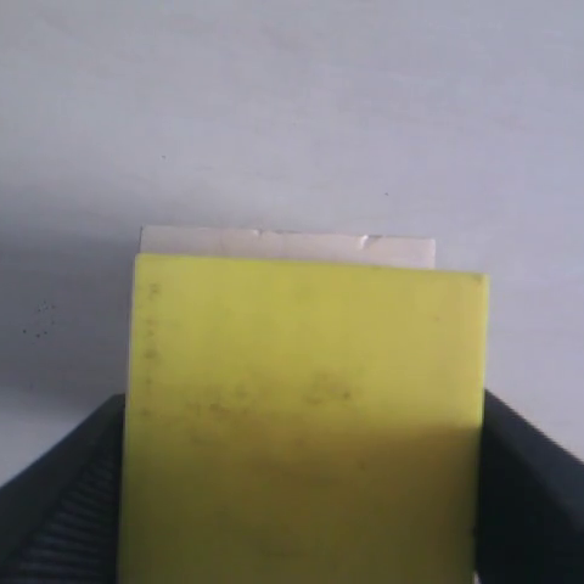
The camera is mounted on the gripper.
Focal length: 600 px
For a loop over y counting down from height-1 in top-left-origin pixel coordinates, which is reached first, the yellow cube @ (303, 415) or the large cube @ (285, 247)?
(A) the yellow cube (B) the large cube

(A) the yellow cube

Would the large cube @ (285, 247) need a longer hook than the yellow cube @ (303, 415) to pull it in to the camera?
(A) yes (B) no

(A) yes

